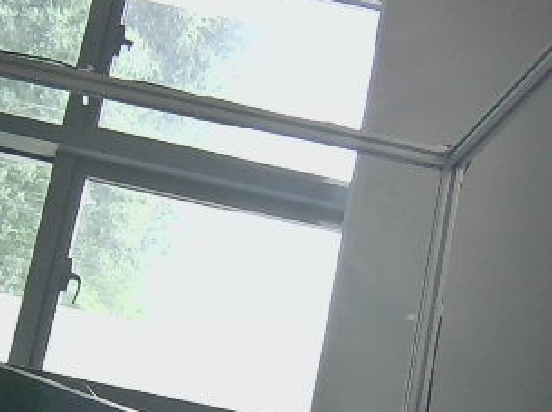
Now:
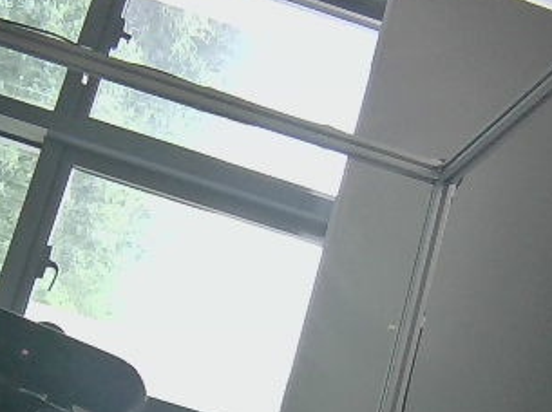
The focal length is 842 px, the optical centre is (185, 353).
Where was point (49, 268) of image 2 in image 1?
[72, 280]
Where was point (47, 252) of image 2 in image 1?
[69, 264]
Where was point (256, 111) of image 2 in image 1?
[258, 115]
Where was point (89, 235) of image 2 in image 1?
[113, 236]
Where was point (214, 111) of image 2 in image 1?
[216, 120]
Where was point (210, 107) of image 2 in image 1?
[213, 116]
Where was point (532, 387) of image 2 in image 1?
out of view
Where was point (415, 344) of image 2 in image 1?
[436, 333]
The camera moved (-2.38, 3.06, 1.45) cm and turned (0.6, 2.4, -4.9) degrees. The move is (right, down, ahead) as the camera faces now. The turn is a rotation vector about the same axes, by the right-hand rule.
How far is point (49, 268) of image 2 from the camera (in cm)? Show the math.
Same point in image 1: (72, 280)
Lens distortion: small
With the camera's turn undone = (72, 280) rotated by (-0.6, -2.4, 4.9) degrees = (42, 277)
Parallax in y = 277 - 268 = 9 px, too small to triangulate
Estimated depth: about 283.4 cm
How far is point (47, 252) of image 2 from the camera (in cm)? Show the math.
Same point in image 1: (69, 264)
Lens distortion: small
With the camera's turn undone = (69, 264) rotated by (-0.6, -2.4, 4.9) degrees = (41, 261)
Parallax in y = 261 - 252 = 9 px, too small to triangulate
Estimated depth: about 283.4 cm
